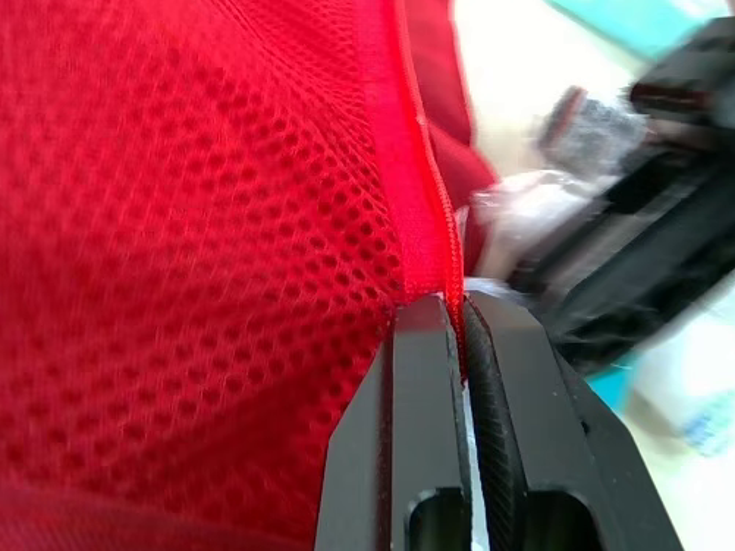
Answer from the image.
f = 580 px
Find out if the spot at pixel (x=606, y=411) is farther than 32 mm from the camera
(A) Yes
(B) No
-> (A)
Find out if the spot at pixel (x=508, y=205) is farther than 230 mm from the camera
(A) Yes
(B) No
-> (B)
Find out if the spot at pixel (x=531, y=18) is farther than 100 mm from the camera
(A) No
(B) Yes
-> (B)
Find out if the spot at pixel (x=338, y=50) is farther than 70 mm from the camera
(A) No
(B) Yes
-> (B)
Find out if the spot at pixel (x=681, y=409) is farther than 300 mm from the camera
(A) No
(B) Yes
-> (A)
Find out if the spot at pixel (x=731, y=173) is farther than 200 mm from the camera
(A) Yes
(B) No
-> (B)
